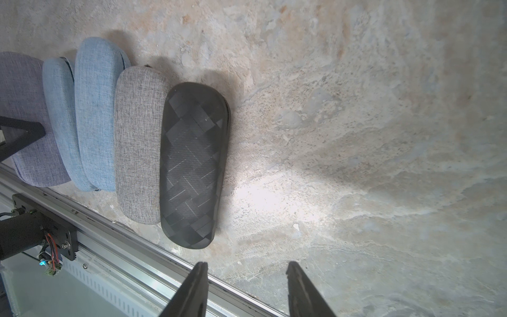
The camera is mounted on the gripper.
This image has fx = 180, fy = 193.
I'd like the distance from the camera to the black case located at <196, 120>. Answer in a sentence.
Answer: The range from the camera to the black case located at <196, 120> is 15.3 centimeters.
Figure out whether the black case located at <196, 120> lies left or right of the hand. Answer in a sentence.
Answer: The lateral correction needed for the black case located at <196, 120> is to the left.
